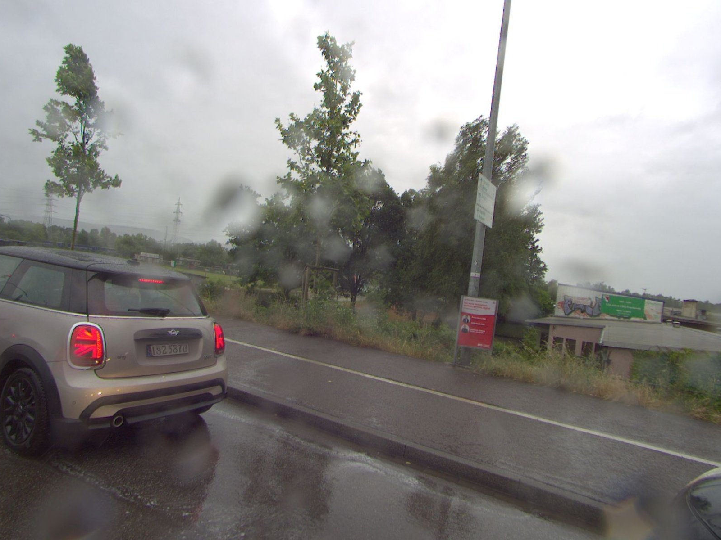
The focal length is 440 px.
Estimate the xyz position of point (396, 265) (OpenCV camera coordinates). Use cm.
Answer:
(384, -50, 4751)

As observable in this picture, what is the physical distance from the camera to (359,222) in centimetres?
1222

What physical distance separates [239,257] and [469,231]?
22.3 metres

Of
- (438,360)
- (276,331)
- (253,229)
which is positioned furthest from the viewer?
(253,229)

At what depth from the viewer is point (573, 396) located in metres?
6.96

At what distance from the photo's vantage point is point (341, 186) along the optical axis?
34.2ft

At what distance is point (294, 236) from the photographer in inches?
1613

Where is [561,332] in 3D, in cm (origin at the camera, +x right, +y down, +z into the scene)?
(1579, 473, 3558)

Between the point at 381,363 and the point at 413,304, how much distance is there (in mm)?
30942

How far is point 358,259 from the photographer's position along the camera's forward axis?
1588 inches

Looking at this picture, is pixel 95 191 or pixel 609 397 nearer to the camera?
pixel 609 397

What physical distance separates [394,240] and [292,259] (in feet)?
36.0

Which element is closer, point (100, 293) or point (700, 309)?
point (100, 293)

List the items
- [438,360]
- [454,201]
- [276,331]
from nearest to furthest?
[438,360] → [276,331] → [454,201]

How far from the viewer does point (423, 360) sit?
8326 millimetres

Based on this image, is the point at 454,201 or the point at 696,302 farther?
the point at 696,302

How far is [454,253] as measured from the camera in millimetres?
32696

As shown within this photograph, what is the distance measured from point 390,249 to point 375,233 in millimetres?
1955

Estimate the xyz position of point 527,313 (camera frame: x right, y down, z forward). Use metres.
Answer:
(18.44, 4.68, 49.76)

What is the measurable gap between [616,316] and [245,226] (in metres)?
40.9

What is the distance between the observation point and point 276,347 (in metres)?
7.78

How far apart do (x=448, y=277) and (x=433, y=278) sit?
1.23 metres

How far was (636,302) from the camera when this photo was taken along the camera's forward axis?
49074mm
